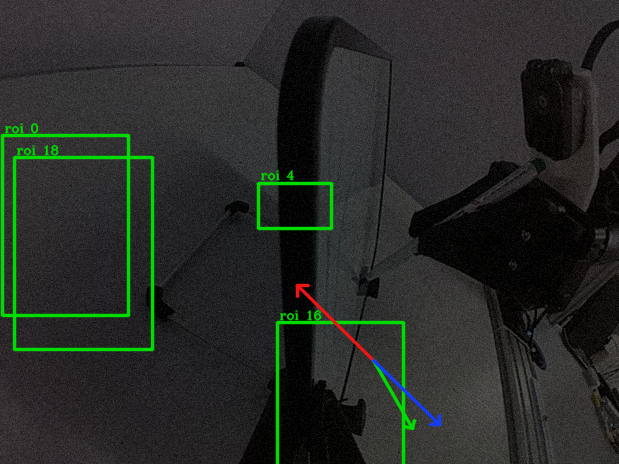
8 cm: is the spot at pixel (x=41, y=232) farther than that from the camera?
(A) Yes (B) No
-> A
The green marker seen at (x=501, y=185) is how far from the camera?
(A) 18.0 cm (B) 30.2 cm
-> A
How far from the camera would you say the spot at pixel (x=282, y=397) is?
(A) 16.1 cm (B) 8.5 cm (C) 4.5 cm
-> B
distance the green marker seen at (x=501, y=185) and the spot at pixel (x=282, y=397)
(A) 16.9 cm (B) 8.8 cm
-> A
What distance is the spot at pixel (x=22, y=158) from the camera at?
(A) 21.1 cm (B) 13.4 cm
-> A
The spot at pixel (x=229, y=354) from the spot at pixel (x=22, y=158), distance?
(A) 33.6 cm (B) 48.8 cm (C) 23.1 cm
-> C
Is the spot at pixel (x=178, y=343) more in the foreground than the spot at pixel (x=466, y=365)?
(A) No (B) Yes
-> B
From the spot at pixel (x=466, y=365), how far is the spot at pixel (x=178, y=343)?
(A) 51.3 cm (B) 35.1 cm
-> B
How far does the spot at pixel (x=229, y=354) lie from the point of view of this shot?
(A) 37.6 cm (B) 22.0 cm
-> B
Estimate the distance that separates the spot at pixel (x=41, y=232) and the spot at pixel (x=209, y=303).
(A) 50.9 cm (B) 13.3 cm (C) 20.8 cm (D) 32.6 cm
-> B
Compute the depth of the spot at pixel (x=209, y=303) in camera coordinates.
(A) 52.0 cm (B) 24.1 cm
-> B
